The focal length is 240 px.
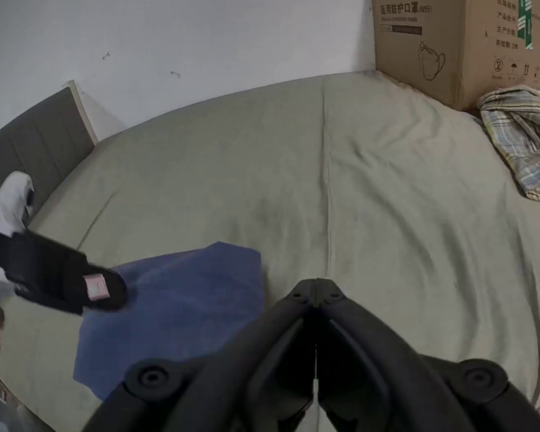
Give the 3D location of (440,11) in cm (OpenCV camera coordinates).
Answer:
(43.4, -54.8, 34.6)

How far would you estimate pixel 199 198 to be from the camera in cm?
40.2

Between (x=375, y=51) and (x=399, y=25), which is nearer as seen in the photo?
(x=399, y=25)

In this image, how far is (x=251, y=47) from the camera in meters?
0.842

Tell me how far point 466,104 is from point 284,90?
630 millimetres

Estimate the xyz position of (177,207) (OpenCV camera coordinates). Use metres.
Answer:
(-0.163, -0.012, 0.400)

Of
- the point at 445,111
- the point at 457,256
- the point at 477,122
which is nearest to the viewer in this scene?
the point at 457,256

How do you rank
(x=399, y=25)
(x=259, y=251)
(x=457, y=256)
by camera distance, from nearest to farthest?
(x=457, y=256) → (x=259, y=251) → (x=399, y=25)

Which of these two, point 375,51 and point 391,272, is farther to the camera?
point 375,51

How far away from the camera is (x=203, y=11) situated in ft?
2.353

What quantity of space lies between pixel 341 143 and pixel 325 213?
0.194 meters

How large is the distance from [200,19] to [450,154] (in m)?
1.047

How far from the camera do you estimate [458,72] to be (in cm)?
39.2

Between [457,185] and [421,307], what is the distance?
0.693 ft

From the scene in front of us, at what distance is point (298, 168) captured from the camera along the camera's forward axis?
399 mm

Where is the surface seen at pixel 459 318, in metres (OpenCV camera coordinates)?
(0.170, 0.106, 0.161)

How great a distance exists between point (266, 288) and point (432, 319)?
171 mm

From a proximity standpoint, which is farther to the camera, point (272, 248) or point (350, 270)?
point (272, 248)

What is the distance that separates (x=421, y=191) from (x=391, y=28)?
0.795m

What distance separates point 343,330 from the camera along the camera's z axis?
7.3cm

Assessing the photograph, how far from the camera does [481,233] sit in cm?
20.9

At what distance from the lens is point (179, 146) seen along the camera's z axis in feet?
1.997

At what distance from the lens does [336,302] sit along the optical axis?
0.289ft
